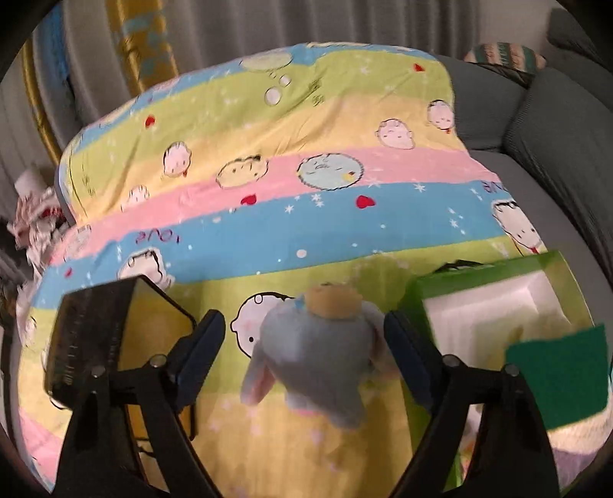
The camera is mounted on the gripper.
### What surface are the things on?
They are on a colorful striped cloth with cartoon faces, beside a dark grey sofa.

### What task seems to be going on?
Picking up a plush toy

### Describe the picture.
A dark gripper reaches toward a grey-blue plush toy lying between a dark box and an open green box on a colorful striped cartoon cloth.

### In this image, is the point at <436, 371> over 0.05 meters away from the camera? (Y/N)
Y

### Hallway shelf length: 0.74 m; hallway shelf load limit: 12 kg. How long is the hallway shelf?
The hallway shelf is 0.74 m long.

